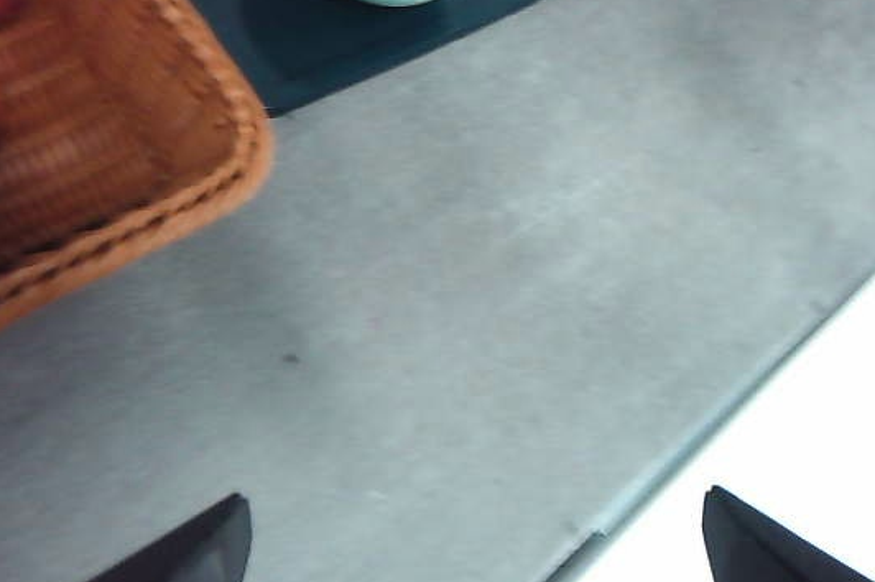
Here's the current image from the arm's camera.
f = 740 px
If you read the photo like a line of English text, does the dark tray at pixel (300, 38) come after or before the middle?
before
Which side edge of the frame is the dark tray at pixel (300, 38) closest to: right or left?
left
